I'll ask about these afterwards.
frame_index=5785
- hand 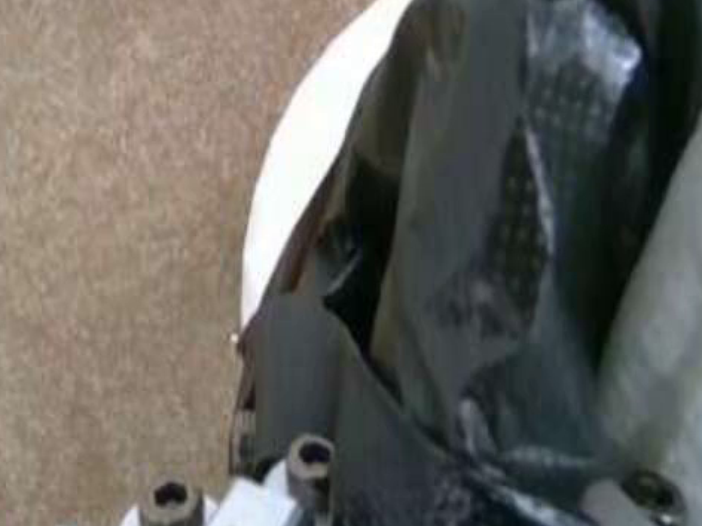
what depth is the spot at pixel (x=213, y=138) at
0.510 meters.
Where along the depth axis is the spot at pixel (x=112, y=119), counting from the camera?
0.491 meters.
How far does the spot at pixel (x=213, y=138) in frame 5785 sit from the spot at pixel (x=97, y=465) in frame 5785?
0.192 meters.
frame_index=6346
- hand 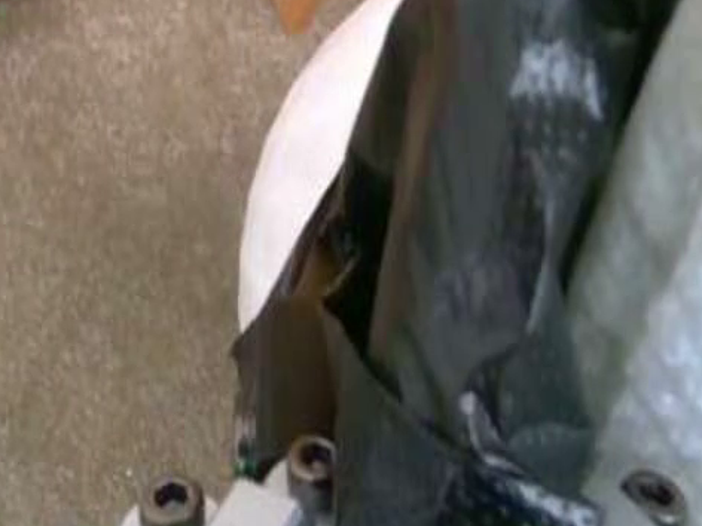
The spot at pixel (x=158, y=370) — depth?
0.392 meters.
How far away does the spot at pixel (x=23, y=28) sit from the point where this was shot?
0.401 meters.
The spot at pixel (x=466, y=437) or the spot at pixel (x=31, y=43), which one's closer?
The spot at pixel (x=466, y=437).
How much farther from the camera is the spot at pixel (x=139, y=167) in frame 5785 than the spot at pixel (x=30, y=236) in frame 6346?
0.108 meters.
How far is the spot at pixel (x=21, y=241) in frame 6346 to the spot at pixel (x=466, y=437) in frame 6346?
0.350 meters.
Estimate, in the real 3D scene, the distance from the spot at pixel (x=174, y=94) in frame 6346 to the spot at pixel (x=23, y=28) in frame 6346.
0.090 meters.
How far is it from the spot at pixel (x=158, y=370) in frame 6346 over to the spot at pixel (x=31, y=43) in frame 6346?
0.158 meters.
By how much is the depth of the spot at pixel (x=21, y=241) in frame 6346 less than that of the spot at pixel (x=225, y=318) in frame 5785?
0.088 meters.
